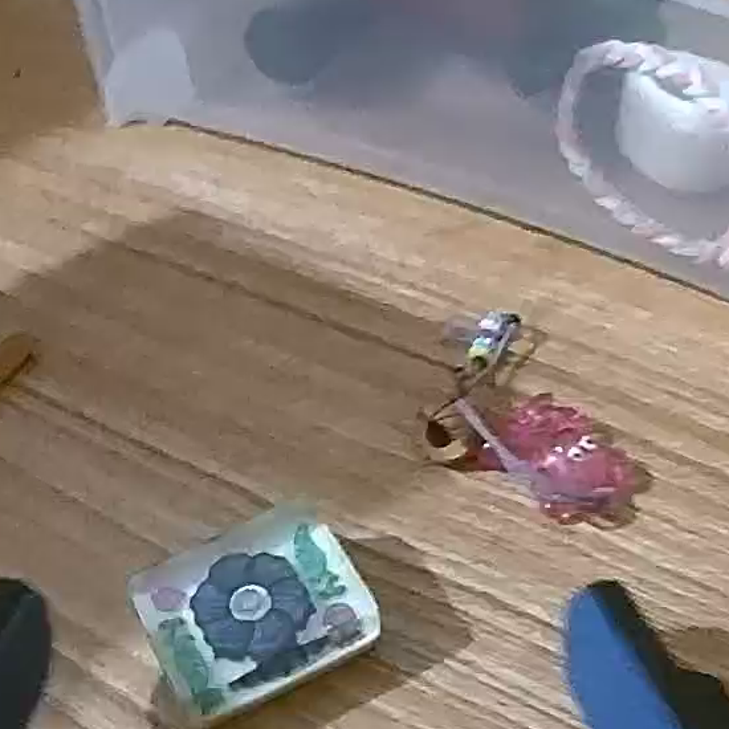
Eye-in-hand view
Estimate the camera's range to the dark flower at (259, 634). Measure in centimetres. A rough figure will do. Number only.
12
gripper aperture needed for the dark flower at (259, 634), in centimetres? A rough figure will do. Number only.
2
